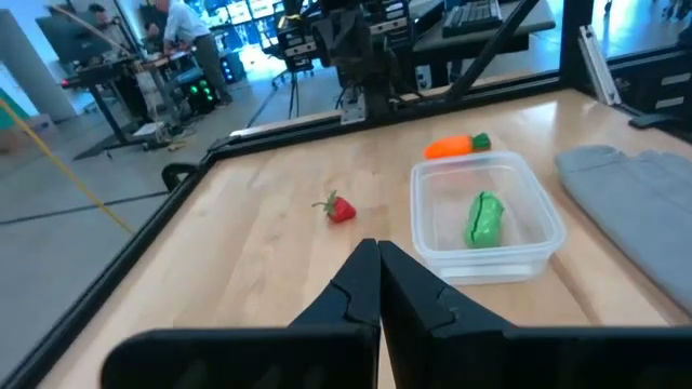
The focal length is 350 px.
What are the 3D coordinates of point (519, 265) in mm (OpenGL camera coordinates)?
(144, -57, -293)

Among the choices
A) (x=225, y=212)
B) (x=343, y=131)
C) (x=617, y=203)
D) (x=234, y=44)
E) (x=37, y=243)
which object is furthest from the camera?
(x=234, y=44)

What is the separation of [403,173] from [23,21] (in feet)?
19.09

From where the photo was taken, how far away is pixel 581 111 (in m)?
0.55

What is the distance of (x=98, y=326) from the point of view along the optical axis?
0.38 m

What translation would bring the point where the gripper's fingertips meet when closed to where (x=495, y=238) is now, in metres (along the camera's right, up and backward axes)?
(0.129, -0.020, -0.220)

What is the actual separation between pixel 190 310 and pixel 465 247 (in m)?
0.29

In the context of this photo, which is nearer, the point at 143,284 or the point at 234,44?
the point at 143,284

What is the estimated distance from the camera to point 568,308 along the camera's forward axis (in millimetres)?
273

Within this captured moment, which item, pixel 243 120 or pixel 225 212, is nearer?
pixel 225 212

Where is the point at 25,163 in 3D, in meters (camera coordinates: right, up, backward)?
(-4.369, 0.455, -4.676)

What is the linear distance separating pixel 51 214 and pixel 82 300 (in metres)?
3.43

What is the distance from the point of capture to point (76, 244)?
2400 millimetres

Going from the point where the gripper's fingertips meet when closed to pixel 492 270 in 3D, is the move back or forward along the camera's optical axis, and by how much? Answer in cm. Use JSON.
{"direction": "forward", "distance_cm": 19.3}

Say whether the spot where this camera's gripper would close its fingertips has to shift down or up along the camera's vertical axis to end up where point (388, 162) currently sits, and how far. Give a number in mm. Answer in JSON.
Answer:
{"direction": "up", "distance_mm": 74}

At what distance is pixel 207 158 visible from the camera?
28.55 inches

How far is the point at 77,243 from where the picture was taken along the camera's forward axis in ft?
7.90

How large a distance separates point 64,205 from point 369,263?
393.5 cm

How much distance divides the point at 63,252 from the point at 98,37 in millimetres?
2621

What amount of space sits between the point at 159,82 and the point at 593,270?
180.40 inches

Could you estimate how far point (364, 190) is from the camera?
1.641ft

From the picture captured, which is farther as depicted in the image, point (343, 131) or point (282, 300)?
point (343, 131)

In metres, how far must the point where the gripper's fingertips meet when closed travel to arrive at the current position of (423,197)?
0.30

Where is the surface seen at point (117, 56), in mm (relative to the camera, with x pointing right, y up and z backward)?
(-2509, 1526, -3752)

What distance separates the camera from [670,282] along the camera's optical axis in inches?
9.97

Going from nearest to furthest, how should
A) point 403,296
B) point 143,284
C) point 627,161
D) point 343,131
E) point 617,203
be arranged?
point 403,296 → point 617,203 → point 627,161 → point 143,284 → point 343,131

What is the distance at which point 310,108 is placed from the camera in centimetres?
313.7
